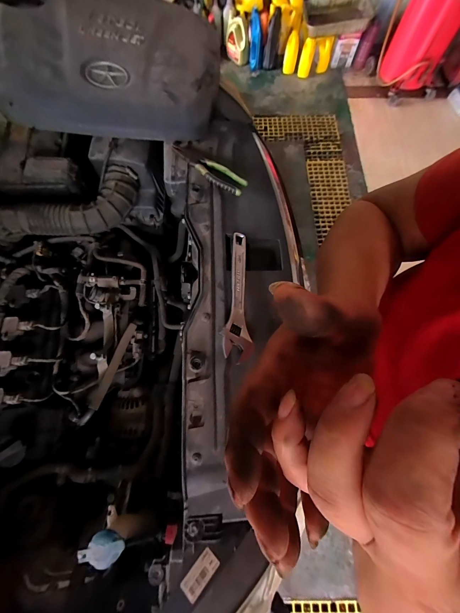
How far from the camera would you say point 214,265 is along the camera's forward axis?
56.4 cm

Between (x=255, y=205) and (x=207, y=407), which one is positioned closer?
(x=207, y=407)

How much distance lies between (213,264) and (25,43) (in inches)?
24.75

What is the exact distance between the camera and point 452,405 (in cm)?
8.3

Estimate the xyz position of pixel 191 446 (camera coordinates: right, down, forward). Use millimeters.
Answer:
(-67, 248, 452)

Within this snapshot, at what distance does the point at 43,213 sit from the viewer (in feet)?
2.122

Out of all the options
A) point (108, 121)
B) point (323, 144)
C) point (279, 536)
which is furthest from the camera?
point (323, 144)

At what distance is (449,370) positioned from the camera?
207mm

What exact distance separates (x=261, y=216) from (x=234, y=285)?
20.0 cm

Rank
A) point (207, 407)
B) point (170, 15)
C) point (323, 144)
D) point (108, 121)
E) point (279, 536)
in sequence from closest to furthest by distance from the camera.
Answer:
point (279, 536), point (207, 407), point (108, 121), point (170, 15), point (323, 144)

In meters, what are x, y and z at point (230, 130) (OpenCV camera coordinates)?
(0.002, -0.489, 0.711)

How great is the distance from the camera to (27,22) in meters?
0.562

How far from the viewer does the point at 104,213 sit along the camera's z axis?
26.29 inches

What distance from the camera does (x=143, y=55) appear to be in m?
0.633

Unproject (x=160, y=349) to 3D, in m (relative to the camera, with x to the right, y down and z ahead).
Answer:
(-0.206, 0.127, 0.759)

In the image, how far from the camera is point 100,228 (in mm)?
682

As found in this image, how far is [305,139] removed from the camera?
212.0 centimetres

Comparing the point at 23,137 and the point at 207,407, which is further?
the point at 23,137

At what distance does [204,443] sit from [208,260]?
0.364 m

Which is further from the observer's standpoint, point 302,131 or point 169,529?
point 302,131

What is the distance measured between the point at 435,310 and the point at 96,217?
72.6 cm

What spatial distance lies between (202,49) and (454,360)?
888 millimetres

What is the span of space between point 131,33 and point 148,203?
1.251ft
